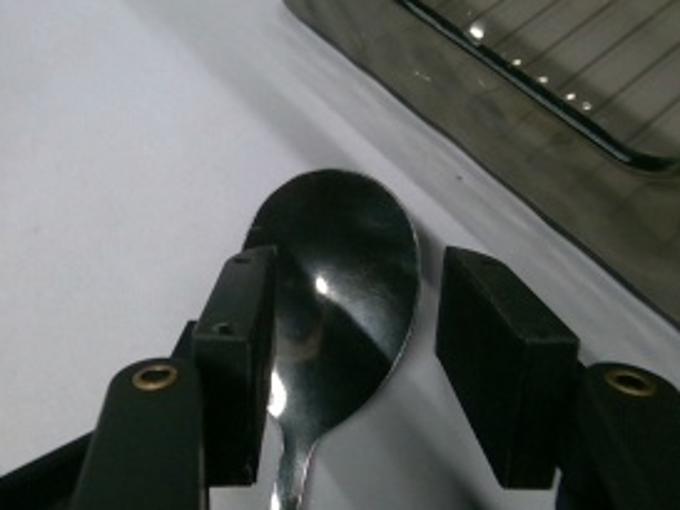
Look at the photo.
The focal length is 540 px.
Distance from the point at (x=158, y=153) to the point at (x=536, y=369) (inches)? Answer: 4.2 in
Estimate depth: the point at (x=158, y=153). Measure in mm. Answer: 137 mm
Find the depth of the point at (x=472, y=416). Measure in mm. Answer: 82 mm
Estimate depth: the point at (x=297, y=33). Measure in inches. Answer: 6.0 in
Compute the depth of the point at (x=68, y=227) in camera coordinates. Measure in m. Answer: 0.130 m
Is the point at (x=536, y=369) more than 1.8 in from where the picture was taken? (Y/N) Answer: Y
